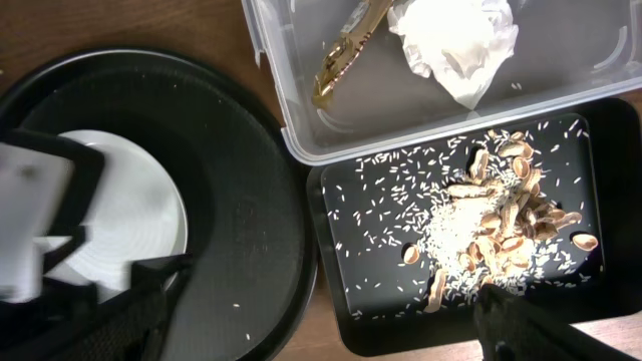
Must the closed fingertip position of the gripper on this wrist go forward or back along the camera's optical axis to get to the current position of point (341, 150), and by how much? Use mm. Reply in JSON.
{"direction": "forward", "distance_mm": 119}

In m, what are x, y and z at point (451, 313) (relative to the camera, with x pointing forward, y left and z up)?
(0.322, -0.133, -0.133)

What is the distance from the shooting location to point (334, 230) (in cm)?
32.4

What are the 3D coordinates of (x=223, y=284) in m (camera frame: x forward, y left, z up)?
(0.338, 0.099, -0.109)

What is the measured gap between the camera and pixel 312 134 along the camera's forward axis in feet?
1.00

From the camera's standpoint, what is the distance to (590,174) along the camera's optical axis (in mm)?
300

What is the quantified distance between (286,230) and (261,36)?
0.18 m

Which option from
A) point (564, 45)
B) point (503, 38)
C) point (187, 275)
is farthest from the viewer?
point (564, 45)

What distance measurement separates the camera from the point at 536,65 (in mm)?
290

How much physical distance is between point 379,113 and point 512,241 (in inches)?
6.86

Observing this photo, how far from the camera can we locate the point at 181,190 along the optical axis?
32.8 centimetres

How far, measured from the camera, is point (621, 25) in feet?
0.92

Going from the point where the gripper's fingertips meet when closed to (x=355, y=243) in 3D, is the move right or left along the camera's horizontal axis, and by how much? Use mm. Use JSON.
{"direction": "right", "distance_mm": 37}

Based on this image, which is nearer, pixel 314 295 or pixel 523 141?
pixel 523 141

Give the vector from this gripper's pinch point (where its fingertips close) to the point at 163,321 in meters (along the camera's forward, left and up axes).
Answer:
(0.000, 0.045, -0.007)

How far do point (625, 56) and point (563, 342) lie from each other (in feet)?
1.12

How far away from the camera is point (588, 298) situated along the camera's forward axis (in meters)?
0.31

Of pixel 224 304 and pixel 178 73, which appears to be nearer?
pixel 178 73

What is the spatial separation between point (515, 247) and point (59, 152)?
1.166 feet

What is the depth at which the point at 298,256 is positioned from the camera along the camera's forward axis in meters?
0.33

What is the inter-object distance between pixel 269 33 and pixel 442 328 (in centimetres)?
30.2

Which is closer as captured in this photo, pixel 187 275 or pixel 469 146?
pixel 187 275

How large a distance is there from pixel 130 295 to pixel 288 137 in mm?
146

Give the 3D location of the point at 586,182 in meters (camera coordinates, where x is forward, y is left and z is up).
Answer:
(0.301, -0.251, -0.002)

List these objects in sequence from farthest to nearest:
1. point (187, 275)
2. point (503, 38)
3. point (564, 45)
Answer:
point (564, 45), point (503, 38), point (187, 275)

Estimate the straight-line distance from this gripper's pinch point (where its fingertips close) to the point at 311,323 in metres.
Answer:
0.27

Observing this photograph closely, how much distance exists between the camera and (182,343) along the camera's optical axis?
1.147 ft
